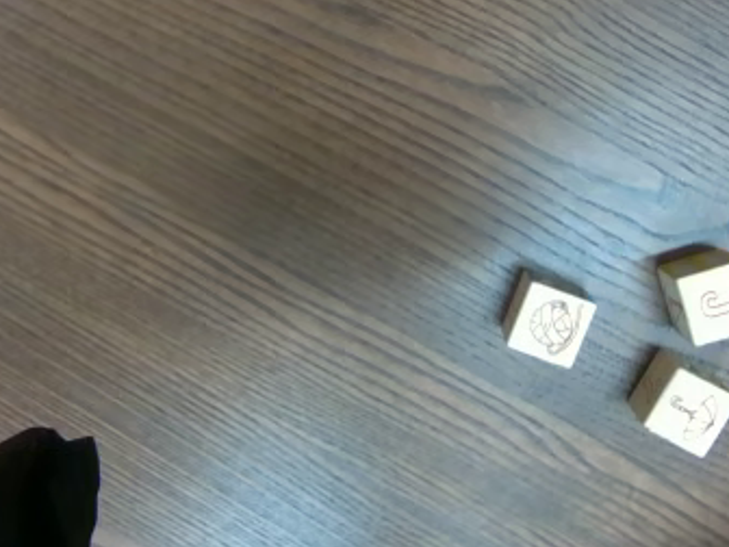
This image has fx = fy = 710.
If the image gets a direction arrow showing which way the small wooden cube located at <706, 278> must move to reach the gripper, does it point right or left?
left
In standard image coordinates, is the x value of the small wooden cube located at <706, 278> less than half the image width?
no
